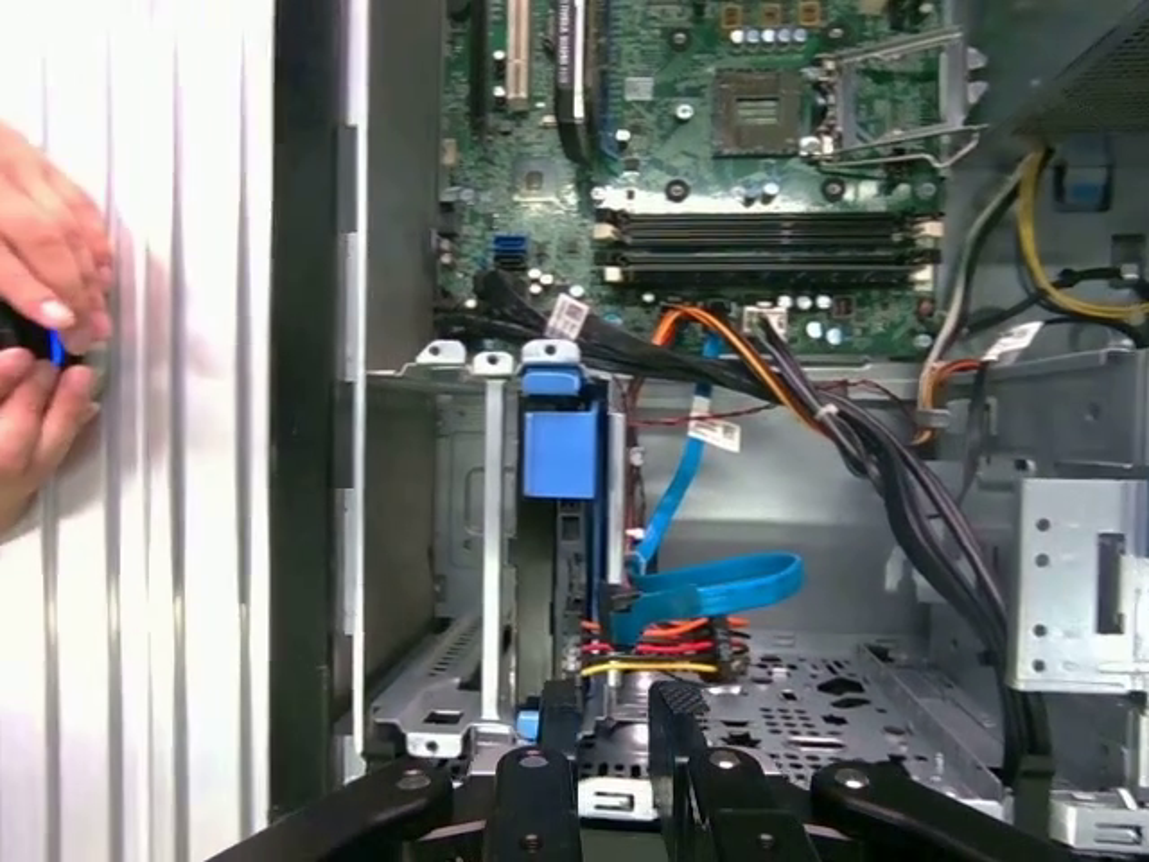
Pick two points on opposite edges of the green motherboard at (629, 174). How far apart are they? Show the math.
True span: about 24.5 cm
Endpoints: (442, 171), (941, 181)
Span in pixels = sqrt((941 - 442)^2 + (181 - 171)^2) = 499 px
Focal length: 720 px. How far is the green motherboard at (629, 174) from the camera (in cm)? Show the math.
Distance from the camera = focal length * true span / span in pixels = 720 * 24.5 / 499 = 35.4 cm
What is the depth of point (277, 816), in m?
0.210
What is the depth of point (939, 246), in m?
0.324
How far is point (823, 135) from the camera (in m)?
0.341
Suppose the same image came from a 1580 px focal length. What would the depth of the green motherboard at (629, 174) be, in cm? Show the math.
Distance from the camera = focal length * true span / span in pixels = 1580 * 24.5 / 499 = 77.6 cm
